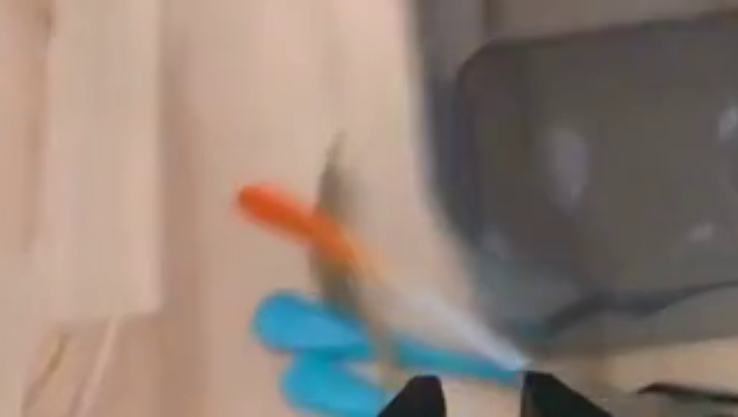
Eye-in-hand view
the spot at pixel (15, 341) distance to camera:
25.7 centimetres
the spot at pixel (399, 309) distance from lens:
24.1 centimetres
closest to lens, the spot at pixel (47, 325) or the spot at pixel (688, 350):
the spot at pixel (688, 350)
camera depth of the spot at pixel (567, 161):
25.7 centimetres
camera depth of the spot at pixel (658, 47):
27.3 centimetres
